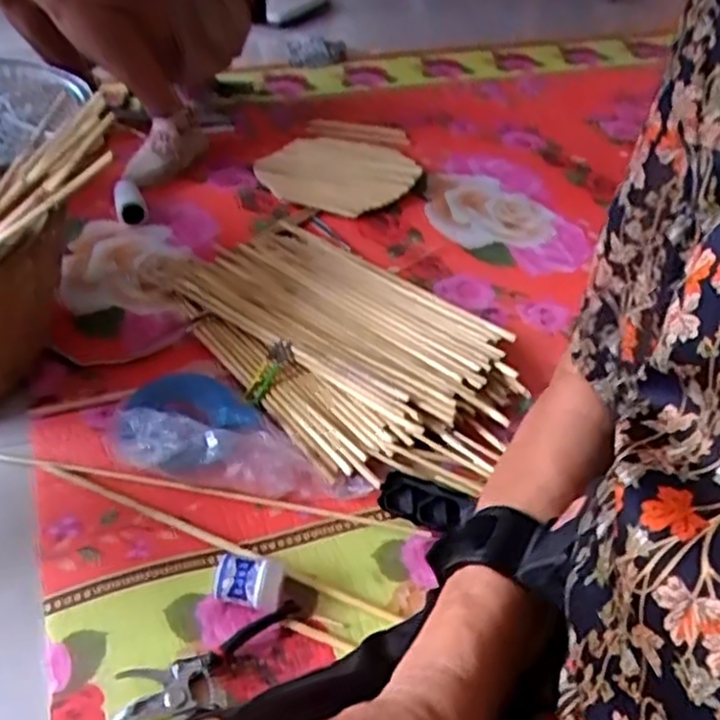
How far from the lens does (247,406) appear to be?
0.96 metres

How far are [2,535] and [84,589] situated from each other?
145 millimetres

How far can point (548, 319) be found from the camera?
3.944ft

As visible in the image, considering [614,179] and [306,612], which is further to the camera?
[614,179]

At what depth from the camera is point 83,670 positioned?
0.71 metres

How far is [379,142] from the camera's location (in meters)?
1.73

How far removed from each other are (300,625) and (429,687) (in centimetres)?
50.5

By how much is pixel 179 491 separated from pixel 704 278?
736 mm

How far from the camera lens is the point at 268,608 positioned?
0.76 meters

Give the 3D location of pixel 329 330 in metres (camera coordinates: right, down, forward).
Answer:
(-0.044, -0.042, 1.083)

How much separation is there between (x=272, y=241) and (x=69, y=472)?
52.8 centimetres

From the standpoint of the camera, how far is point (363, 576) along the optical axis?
81.7 cm

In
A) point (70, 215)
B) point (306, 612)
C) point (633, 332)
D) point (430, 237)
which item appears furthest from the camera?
point (430, 237)

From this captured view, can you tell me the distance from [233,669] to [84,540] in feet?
0.75

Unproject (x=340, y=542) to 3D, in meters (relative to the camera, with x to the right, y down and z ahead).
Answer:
(-0.022, 0.207, 0.848)

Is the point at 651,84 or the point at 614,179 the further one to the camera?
the point at 651,84

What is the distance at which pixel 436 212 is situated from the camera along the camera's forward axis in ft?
4.74

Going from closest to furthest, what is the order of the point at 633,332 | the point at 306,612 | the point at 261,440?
the point at 633,332
the point at 306,612
the point at 261,440

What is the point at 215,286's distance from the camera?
1.12 meters

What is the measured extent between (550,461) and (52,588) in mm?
602

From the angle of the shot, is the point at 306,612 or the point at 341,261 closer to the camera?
the point at 306,612

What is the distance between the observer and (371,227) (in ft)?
4.54

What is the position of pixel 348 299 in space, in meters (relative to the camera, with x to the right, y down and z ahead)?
(-0.019, -0.095, 1.164)
